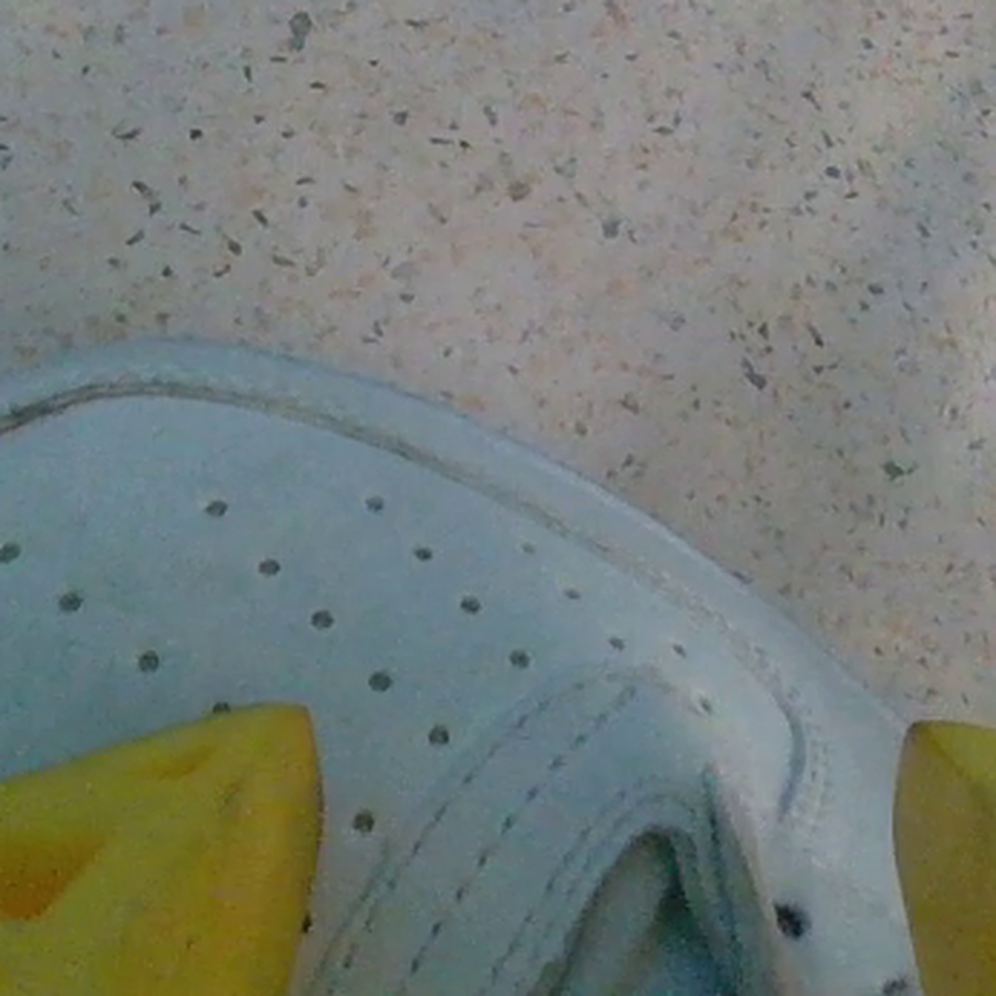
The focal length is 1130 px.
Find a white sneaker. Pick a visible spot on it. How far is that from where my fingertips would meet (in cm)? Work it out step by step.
Where the fingertips would meet: pixel (608, 778), depth: about 9.3 cm
White sneaker: pixel (608, 787), depth: about 10.0 cm
Forward = object depth - fingertip depth = 10.0 - 9.3 = 0.7 cm
Right of the fingertips: about 0.0 cm
Down from the fingertips: about 0.3 cm
Straight-line distance = sqrt(forward^2 + right^2 + down^2) = sqrt(0.7^2 + 0.0^2 + 0.3^2) = 0.8 cm
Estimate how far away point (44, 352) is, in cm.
15.6
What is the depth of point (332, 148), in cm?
18.0
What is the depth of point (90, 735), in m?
0.095
